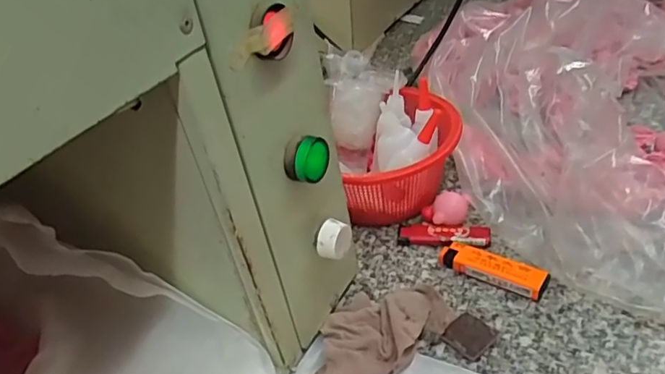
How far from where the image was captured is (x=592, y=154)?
443mm

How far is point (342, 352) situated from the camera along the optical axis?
14.83 inches

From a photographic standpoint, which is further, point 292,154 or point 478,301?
point 478,301

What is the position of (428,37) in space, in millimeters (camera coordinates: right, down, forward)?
(116, -179, 671)

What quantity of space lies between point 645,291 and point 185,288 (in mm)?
318

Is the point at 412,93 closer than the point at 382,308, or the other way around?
the point at 382,308

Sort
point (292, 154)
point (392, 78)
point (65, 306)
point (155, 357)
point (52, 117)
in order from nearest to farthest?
point (52, 117), point (292, 154), point (155, 357), point (65, 306), point (392, 78)

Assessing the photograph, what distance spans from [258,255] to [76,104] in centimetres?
14.6

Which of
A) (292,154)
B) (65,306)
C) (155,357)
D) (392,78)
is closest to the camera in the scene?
(292,154)

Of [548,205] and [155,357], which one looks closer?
[155,357]

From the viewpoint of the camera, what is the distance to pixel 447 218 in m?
0.47

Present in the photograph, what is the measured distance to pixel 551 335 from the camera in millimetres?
384

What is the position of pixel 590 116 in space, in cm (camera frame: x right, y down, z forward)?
(19.5, -5.3, 42.3)

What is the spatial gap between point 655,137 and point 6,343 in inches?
22.20

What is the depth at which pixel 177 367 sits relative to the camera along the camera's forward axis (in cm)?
36.5

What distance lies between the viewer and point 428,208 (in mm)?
481

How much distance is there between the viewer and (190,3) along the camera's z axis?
9.54 inches

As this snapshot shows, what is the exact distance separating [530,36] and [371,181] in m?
0.28

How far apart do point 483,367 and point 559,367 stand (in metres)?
0.05

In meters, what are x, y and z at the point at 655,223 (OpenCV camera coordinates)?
(0.234, 0.027, 0.406)

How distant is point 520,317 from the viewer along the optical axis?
0.40 meters

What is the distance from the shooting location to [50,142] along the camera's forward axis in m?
0.20

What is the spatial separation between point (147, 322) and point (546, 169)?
1.090ft
